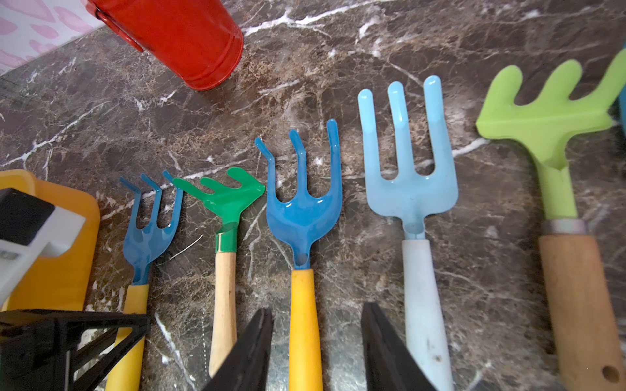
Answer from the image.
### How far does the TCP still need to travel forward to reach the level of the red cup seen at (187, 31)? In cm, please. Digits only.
19.0

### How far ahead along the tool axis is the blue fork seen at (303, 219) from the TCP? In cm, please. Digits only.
9.6

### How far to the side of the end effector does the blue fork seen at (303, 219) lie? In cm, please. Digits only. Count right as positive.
-1.2

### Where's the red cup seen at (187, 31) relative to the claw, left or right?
left

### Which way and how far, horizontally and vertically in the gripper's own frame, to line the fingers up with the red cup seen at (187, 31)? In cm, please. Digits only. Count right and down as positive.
(-12.4, -12.6)

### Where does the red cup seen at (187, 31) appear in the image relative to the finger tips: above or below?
above

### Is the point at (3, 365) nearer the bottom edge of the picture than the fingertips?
yes

